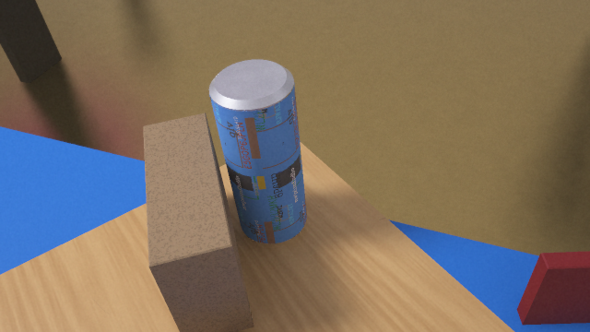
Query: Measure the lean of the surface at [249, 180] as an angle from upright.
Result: 0 deg
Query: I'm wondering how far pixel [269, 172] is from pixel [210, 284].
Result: 81 millimetres
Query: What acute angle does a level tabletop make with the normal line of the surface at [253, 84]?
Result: 90 deg
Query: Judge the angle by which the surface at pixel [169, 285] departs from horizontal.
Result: 90 deg
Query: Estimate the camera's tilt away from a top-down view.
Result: 47 deg
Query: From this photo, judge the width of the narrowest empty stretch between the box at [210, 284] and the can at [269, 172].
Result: 6 millimetres
